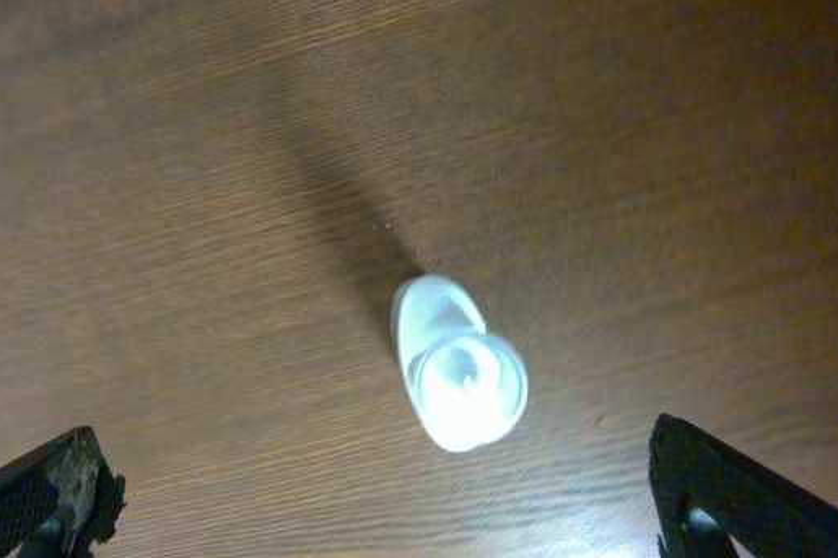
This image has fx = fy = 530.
Operator: How deep is the white bottle at [459, 361] relative to the fingertips, in the gripper's pointing direction? Roughly is fine. Tell me briefly.
Robot: Roughly 7 cm ahead of the tips.
Operator: How far must I translate sideways so my jaws align with the white bottle at [459, 361]? Roughly is fine. Answer in a sentence.
Robot: I'd say 3 cm to the right.
